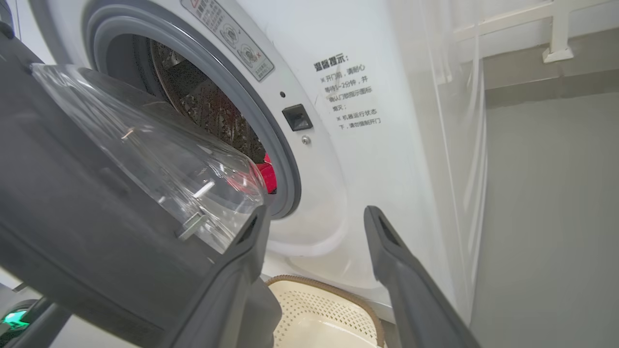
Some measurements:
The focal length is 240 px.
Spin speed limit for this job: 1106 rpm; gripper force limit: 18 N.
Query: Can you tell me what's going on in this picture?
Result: A gripper is in front of a white front-loading washing machine with its door open, with something red visible inside and a cream perforated basket below.
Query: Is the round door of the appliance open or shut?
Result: Open
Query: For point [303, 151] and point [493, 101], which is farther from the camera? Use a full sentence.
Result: Checking point [303, 151] against point [493, 101], the farther from the camera turns out to be point [493, 101].
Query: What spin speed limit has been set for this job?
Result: The spin speed limit is 1106 rpm.
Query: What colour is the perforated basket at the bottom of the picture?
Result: Cream or beige
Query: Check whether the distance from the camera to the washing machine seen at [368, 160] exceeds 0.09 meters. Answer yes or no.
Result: yes
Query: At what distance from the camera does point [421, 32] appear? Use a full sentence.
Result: The depth of point [421, 32] is 0.132 meters.
